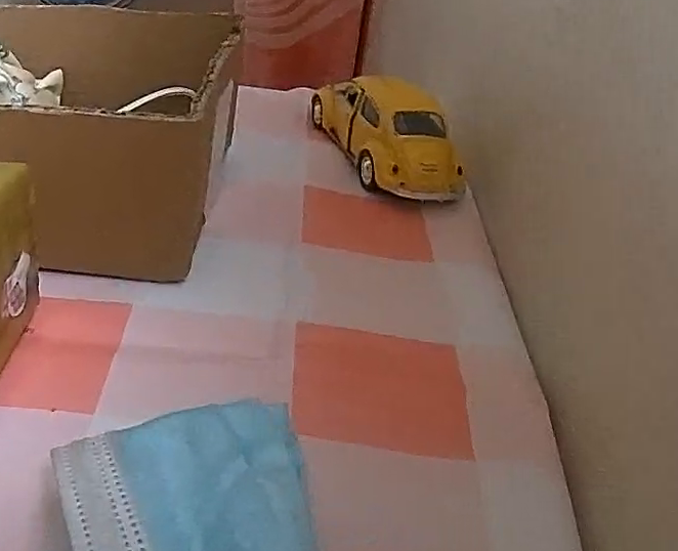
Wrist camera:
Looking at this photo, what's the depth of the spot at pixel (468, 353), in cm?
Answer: 26.2 cm.
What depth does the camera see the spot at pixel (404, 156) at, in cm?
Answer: 35.1 cm.
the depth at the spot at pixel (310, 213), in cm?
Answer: 33.3 cm.
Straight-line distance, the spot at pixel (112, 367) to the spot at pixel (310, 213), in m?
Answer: 0.134 m.
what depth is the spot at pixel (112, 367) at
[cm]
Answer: 22.5 cm.
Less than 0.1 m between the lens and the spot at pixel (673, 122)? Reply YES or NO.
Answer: NO.
